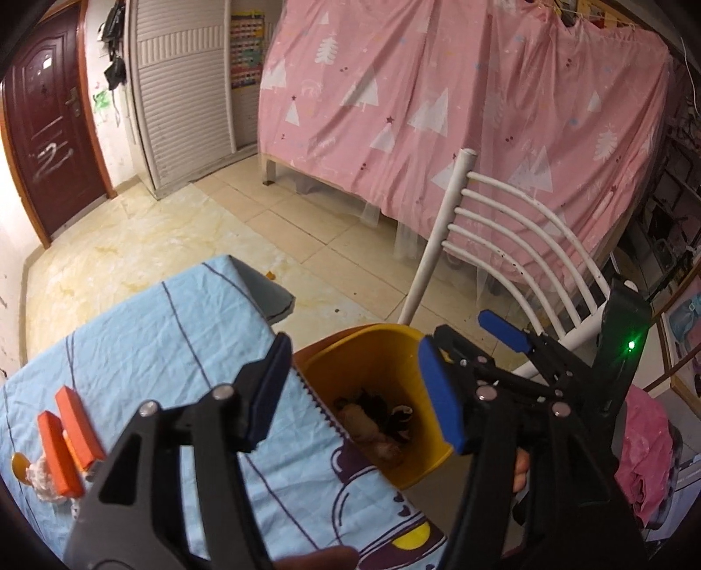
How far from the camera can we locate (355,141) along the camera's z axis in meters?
1.20

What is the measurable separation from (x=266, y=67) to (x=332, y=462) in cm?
179.7

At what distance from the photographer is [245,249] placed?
134.5 cm

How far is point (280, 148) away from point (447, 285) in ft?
4.09

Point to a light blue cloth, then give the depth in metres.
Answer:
(154, 342), 0.209 metres

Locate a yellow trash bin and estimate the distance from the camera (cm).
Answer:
(373,351), 41.9 cm

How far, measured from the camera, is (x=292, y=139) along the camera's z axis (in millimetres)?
1388

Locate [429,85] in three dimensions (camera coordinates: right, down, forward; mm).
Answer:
(321, -822, 913)

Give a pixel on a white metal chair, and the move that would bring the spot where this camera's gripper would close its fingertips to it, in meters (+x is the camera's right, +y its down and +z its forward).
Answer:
(517, 237), offset (0.265, -0.099, 0.247)

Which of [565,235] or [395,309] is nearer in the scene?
[565,235]

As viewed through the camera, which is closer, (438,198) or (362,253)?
(438,198)

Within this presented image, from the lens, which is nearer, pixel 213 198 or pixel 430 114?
pixel 430 114

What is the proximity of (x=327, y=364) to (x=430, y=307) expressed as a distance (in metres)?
0.94

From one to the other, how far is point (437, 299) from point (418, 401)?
2.869ft

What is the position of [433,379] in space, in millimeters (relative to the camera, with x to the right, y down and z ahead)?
(31, 40, 97)

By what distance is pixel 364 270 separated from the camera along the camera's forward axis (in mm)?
1336

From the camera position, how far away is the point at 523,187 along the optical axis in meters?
0.95

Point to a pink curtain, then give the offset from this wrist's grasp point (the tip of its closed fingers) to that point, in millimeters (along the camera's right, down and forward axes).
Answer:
(438, 97), offset (356, -792, 784)

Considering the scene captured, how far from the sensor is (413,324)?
115.4 centimetres

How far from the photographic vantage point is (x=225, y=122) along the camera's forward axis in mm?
1699

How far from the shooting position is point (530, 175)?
0.91 m
